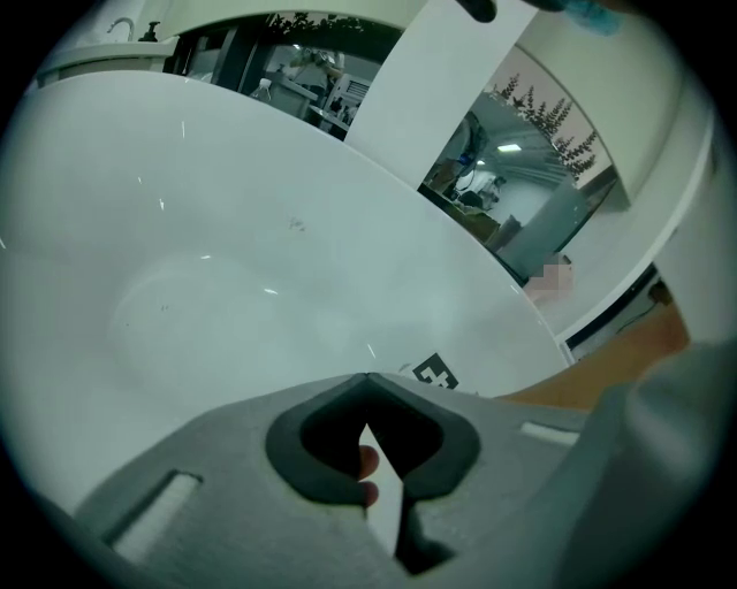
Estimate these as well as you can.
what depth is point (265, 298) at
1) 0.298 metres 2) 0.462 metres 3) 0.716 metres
2) 0.462 metres

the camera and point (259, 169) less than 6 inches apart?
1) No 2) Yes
1) No

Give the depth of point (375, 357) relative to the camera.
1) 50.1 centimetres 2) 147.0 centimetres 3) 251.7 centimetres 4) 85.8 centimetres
1) 50.1 centimetres

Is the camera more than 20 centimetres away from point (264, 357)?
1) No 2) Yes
2) Yes

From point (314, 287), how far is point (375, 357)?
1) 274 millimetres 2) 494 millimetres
1) 274 millimetres

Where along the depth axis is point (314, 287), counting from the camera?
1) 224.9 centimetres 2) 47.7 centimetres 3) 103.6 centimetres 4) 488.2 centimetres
2) 47.7 centimetres

